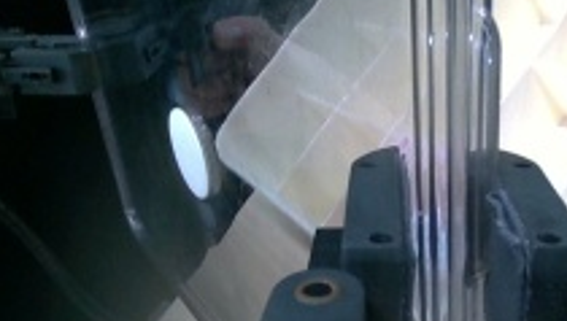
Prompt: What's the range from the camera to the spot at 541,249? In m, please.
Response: 0.070 meters

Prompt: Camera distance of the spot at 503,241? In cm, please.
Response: 7.9 centimeters

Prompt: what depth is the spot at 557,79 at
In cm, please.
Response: 27.6 centimeters

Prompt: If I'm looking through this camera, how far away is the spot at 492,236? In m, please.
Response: 0.084 meters

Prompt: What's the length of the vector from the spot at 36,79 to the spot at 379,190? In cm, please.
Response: 27.8 centimeters

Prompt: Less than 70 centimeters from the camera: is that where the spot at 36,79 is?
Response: yes

